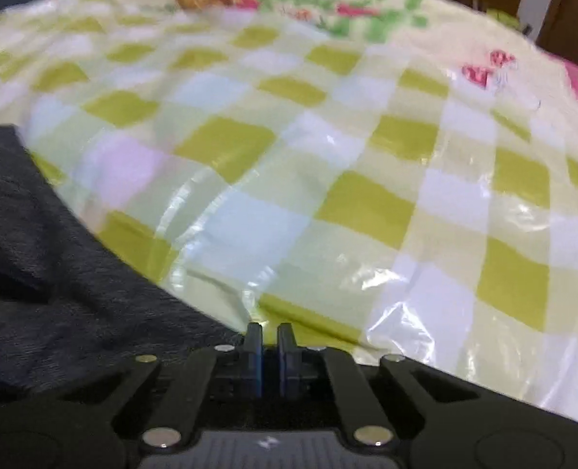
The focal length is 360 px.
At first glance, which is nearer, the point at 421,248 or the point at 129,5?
the point at 421,248

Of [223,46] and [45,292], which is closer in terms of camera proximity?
[45,292]

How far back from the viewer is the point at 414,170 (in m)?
0.252

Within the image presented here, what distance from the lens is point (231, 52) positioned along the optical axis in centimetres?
36.2

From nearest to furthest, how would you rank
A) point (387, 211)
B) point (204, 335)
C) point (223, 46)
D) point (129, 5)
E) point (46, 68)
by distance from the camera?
point (204, 335) → point (387, 211) → point (46, 68) → point (223, 46) → point (129, 5)

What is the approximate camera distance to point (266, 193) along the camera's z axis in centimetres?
22.1

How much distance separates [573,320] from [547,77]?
53.5cm

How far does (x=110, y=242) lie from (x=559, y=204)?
33.2cm

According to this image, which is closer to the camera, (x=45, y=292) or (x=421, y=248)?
(x=45, y=292)

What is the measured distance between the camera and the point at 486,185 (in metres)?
0.247

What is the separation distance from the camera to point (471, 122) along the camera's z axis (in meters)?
0.304

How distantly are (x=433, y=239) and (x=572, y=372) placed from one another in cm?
12.4

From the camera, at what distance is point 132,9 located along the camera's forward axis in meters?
0.491

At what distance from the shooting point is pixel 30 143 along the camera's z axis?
226 mm

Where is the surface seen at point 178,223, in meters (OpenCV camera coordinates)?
(-0.063, -0.007, 0.201)

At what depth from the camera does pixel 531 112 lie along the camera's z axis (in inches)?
14.05

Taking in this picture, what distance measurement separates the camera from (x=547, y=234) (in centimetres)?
21.6

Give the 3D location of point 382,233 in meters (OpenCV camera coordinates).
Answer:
(0.055, -0.001, 0.207)

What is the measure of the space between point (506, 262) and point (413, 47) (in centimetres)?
35.3

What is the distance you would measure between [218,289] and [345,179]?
0.114m

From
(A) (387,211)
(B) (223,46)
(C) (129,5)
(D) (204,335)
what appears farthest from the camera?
(C) (129,5)

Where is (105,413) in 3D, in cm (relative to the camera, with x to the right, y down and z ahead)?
(-3.6, 3.5, 5.8)

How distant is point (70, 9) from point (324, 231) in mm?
582
